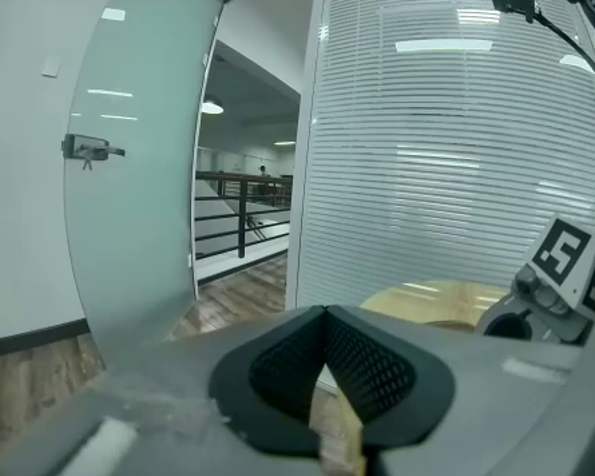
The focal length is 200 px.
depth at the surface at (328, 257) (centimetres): 76.9
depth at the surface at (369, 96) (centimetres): 56.1
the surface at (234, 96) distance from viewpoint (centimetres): 261.2
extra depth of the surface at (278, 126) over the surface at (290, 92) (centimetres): 86.7
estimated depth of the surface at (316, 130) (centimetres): 68.4
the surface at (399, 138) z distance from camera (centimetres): 55.2
